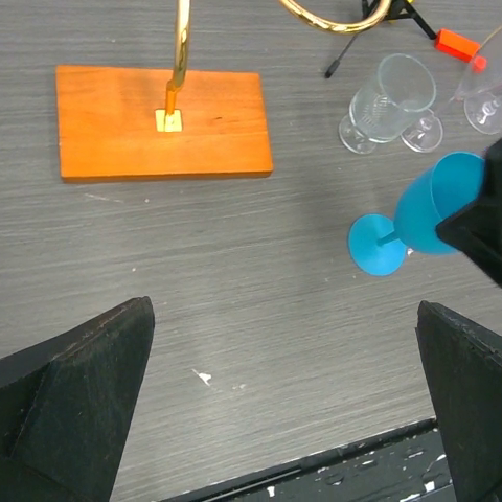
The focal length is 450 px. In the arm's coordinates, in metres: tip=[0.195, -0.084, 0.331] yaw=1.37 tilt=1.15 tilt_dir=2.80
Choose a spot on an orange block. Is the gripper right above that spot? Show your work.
Orange block: at (111, 98)
Where the gripper would land: (191, 350)
Gap right in the picture ≈ -0.096 m
Gap up in the picture ≈ 0.248 m
Picture right, in the arm's axes = (cos(yaw), sin(yaw)) = (cos(1.37), sin(1.37)) = (0.199, 0.980)
Picture up, in the arm's axes = (-sin(yaw), cos(yaw)) = (-0.980, 0.199)
Move = gap right × picture right + gap up × picture up = -0.096 × (0.199, 0.980) + 0.248 × (-0.980, 0.199) = (-0.262, -0.045) m
Target = tip + move = (0.195, -0.084) + (-0.262, -0.045) = (-0.067, -0.129) m
Length of the move = √((-0.262)² + (-0.045)²) = 0.266 m
Lined up (within 0.02 m)? 0.266 ≥ 0.02, so no
